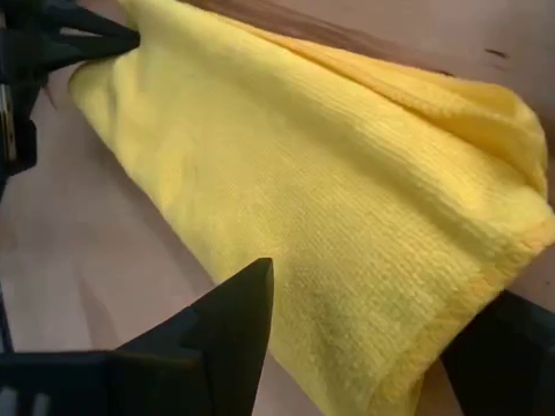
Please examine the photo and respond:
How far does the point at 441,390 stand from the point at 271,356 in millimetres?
61

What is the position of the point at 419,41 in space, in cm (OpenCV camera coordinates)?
(4.5, -5.3, 11.4)

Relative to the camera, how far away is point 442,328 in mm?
79

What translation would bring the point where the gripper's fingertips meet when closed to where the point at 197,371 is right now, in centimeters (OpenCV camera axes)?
(-3.3, 0.5, -5.2)

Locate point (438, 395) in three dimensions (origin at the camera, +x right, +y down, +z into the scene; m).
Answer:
(0.044, 0.051, 0.097)

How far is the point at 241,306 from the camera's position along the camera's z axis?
0.250 ft

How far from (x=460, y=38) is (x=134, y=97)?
17.6 cm

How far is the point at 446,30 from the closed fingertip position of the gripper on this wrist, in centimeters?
7.8

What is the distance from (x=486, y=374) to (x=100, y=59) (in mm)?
264

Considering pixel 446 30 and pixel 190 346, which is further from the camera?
pixel 446 30

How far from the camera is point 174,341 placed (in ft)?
0.205

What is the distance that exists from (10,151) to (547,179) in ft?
0.861

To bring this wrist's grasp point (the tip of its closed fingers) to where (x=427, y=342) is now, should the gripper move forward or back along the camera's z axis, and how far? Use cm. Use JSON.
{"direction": "back", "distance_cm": 2.6}

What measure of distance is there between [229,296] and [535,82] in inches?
3.66

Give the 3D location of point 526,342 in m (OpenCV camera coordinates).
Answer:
(0.041, 0.022, 0.058)

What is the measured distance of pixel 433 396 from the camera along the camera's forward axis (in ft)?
0.321

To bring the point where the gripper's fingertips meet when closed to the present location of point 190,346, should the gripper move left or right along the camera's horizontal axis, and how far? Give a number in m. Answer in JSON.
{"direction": "left", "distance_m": 0.035}

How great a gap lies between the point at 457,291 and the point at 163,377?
6.2 centimetres

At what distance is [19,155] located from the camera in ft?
0.772

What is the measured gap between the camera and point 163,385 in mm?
46

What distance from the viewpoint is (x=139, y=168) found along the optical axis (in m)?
0.203

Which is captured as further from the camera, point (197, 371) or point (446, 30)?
point (446, 30)

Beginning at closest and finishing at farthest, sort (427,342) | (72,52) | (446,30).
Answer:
(427,342)
(446,30)
(72,52)

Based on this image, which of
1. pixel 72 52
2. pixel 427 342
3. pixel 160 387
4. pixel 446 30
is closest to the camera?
pixel 160 387

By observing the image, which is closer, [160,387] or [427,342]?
[160,387]

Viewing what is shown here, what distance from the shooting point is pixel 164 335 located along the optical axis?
0.212ft

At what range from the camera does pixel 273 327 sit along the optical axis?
0.127 m
